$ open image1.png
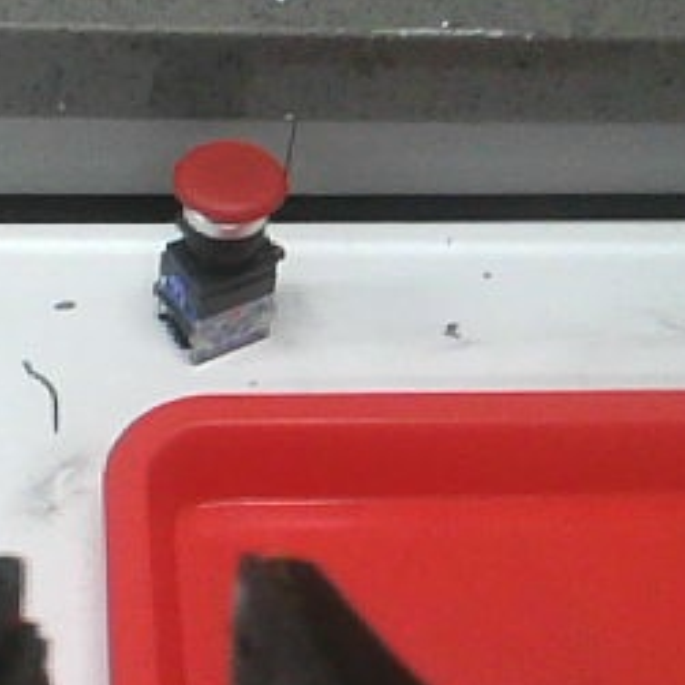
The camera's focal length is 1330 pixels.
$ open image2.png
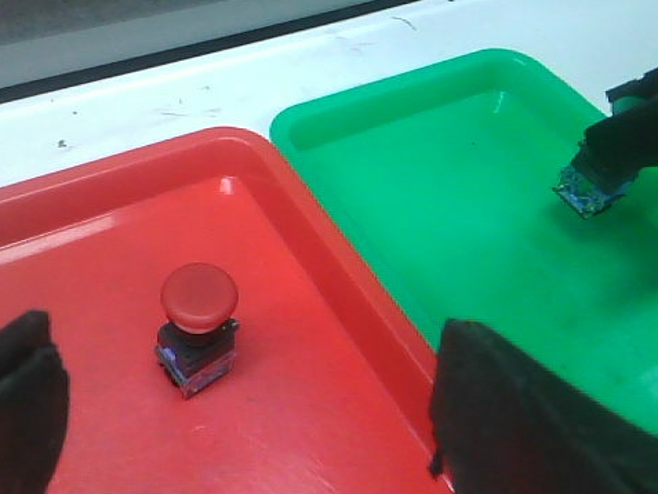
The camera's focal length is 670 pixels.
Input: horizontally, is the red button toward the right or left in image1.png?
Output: left
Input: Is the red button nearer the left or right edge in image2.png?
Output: left
